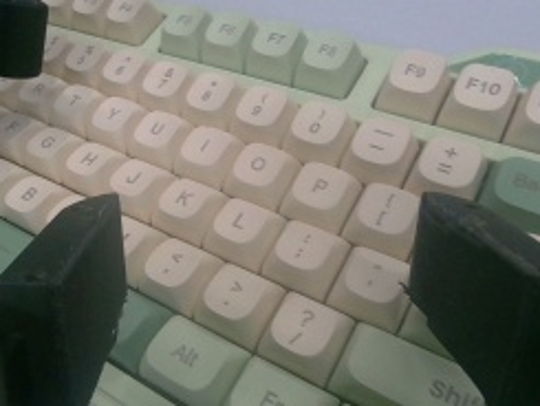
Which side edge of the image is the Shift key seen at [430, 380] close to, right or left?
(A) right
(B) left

(A) right

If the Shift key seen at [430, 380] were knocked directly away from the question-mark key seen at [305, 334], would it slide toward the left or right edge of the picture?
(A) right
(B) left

(A) right

